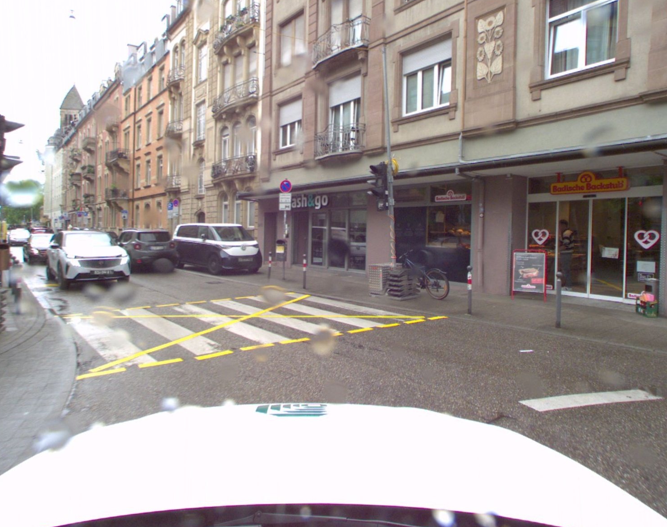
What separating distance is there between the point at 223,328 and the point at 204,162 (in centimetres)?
2086

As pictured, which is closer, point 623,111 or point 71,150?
point 623,111

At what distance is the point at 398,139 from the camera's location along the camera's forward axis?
45.4ft

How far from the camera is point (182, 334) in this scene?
6.59 meters

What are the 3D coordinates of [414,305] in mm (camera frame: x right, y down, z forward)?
(1701, 885, 9923)

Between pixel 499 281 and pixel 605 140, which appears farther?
pixel 499 281

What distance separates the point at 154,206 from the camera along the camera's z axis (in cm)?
3218

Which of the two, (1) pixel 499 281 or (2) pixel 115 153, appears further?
(2) pixel 115 153

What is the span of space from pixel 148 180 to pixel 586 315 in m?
32.8

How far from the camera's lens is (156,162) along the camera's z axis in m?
31.7

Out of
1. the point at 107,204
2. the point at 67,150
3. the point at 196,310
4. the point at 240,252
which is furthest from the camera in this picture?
the point at 67,150

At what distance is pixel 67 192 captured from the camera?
64482 millimetres

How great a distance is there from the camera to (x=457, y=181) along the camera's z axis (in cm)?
1218

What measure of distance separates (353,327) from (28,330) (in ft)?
17.3

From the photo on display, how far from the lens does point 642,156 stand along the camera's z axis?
28.6 ft

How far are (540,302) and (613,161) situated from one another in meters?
3.17

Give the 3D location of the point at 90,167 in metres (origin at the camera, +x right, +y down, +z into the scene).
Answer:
(-29.21, -11.35, 48.69)

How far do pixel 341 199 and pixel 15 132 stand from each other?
13.2 meters

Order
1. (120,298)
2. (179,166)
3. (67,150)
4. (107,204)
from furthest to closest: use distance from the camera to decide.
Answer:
(67,150)
(107,204)
(179,166)
(120,298)

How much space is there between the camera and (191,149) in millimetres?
26375

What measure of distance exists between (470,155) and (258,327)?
7.90 m

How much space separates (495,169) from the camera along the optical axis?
10459 mm

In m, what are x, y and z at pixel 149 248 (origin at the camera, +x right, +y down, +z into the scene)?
(-6.82, -0.55, 15.35)
